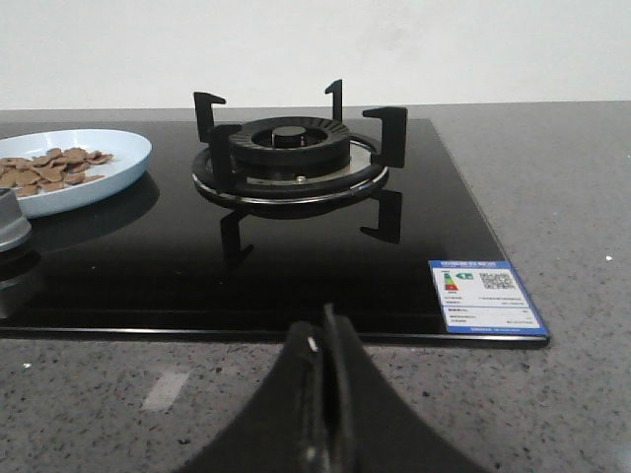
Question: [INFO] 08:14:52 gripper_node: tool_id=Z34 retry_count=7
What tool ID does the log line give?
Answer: Z34

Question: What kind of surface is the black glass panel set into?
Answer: It is set into a grey speckled stone-like countertop.

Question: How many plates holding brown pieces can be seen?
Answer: There is one plate holding brown pieces.

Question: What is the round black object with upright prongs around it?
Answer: It is a gas stove burner with its pan supports.

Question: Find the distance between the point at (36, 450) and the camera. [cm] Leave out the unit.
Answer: 18.7

